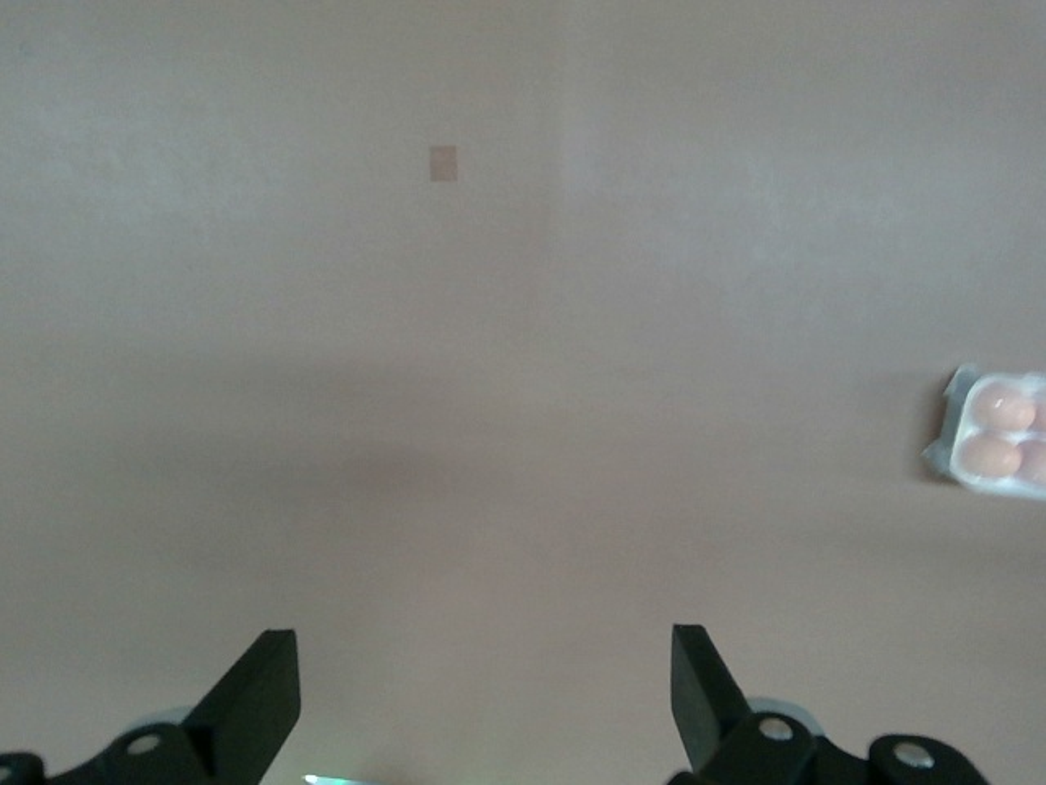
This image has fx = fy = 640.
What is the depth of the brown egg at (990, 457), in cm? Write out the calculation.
True size ≈ 3.7 cm
Edge pixels: (990, 435), (990, 478)
Size in the image = 478 − 435 = 43 px
Distance = focal length × true size ÷ size in the image = 640 × 3.7 ÷ 43 = 55.1 cm
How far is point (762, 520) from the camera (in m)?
0.605
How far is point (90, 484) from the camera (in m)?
0.618
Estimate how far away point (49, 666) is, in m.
0.658
